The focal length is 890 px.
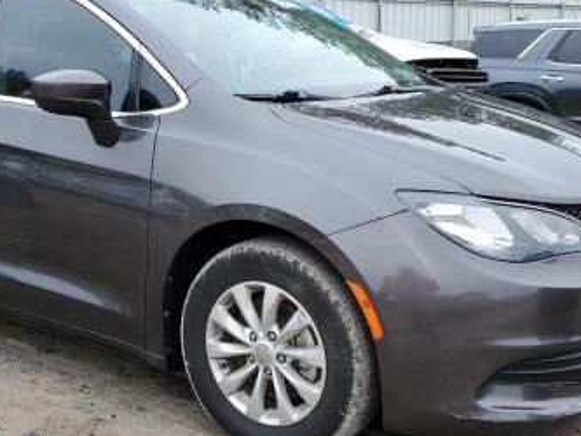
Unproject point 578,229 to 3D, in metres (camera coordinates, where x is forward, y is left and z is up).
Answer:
(2.85, -0.89, -0.03)

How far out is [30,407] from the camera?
135 inches

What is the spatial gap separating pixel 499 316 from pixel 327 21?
2.20m

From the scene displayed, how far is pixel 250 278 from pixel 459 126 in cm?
96

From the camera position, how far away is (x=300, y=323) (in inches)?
113

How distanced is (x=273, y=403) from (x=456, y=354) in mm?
692

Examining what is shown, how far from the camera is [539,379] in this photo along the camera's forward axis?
2.77 meters

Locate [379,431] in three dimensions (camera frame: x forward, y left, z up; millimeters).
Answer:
(3362, -326, -792)

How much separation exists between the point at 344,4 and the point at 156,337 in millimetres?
14156

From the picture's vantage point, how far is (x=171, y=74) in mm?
3222

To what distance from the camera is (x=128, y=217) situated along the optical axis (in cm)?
318

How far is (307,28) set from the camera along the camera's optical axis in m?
4.06

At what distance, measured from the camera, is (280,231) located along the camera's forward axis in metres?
2.94

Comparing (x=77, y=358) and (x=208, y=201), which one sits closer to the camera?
(x=208, y=201)

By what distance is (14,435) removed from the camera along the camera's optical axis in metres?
3.20

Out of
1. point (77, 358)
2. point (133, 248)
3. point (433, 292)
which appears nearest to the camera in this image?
point (433, 292)

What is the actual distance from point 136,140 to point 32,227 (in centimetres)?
61

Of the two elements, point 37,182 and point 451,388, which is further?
point 37,182

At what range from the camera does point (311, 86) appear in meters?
3.53

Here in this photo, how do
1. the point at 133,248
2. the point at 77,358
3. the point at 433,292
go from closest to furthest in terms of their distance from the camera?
the point at 433,292 → the point at 133,248 → the point at 77,358

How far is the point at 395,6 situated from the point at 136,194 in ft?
51.4

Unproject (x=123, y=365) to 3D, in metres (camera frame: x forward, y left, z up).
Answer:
(3.87, 0.73, -0.65)

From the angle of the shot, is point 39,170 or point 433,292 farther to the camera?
point 39,170
